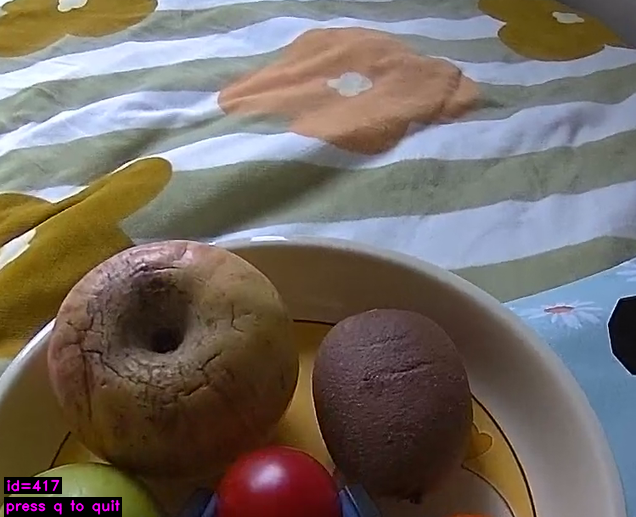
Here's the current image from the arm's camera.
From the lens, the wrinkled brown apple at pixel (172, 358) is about 16 cm away.
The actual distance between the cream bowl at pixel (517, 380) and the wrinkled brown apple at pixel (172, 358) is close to 11 cm.
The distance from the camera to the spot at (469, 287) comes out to 21 cm.
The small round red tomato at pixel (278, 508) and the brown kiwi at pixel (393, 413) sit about 6 cm from each other.
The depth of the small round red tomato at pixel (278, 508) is 13 cm.
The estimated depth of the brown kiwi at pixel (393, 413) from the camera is 18 cm.
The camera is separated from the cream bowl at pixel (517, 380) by 20 cm.
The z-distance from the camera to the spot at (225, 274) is 17 cm.
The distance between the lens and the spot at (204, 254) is 18 cm.
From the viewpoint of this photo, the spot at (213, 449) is 16 cm away.
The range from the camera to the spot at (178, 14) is 83 cm.
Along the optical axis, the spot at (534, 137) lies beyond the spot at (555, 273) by 14 cm.
